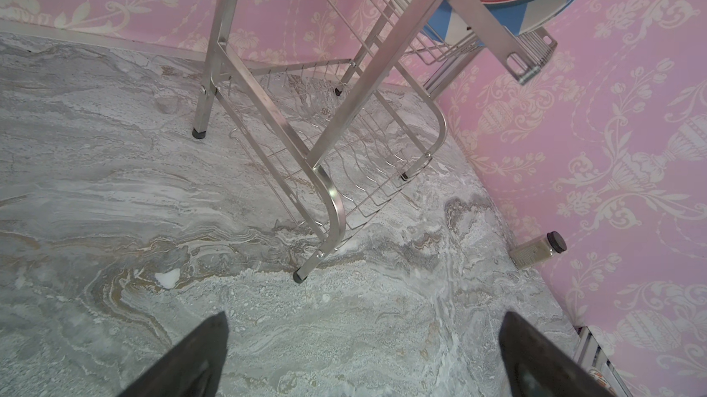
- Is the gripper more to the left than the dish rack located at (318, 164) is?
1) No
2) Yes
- 1
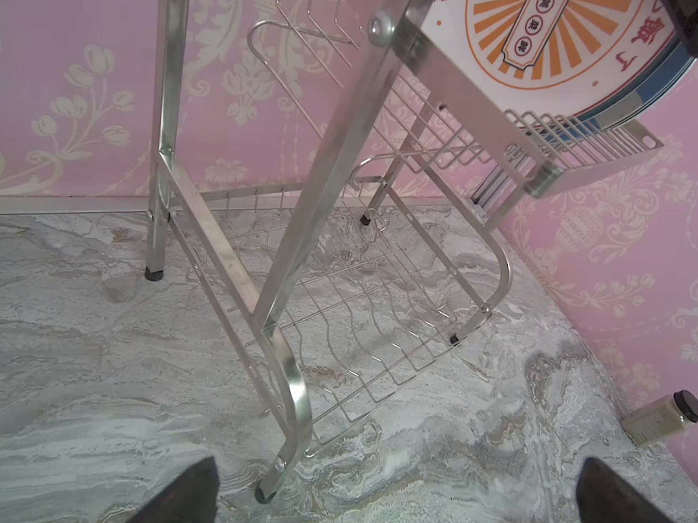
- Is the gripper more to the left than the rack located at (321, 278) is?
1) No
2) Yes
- 1
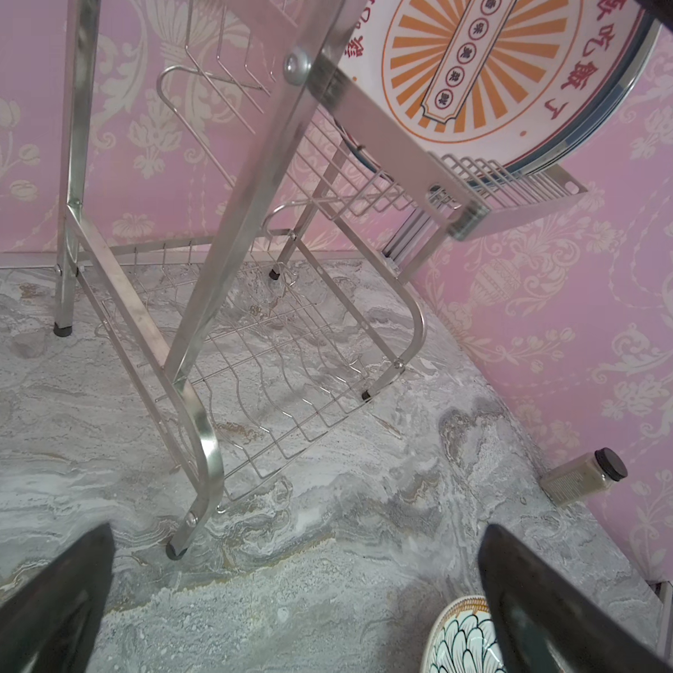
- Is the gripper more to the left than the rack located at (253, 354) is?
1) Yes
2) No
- 2
